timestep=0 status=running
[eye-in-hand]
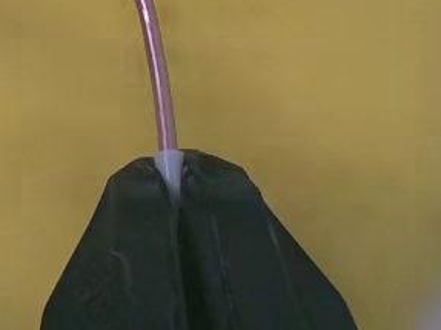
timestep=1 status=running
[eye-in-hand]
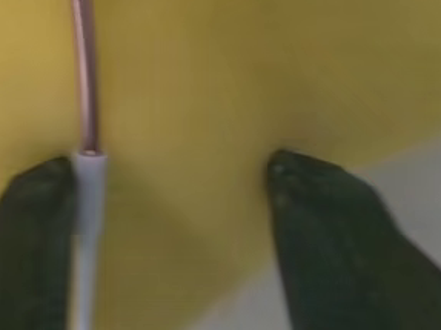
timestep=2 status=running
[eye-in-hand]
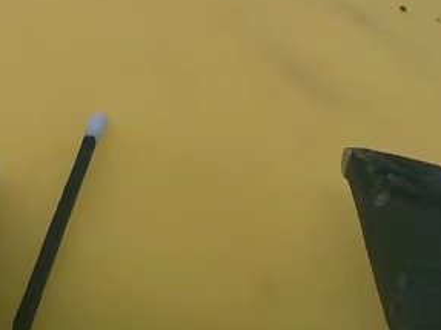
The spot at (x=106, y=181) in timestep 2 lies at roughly 12 centimeters from the camera.
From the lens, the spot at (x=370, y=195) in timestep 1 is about 8 centimeters away.
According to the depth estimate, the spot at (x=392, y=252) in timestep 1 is 8 centimeters from the camera.
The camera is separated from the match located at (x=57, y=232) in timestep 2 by 11 centimeters.
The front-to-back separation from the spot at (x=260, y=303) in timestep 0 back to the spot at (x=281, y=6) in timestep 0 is 10 centimeters.
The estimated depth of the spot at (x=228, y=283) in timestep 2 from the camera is 11 centimeters.
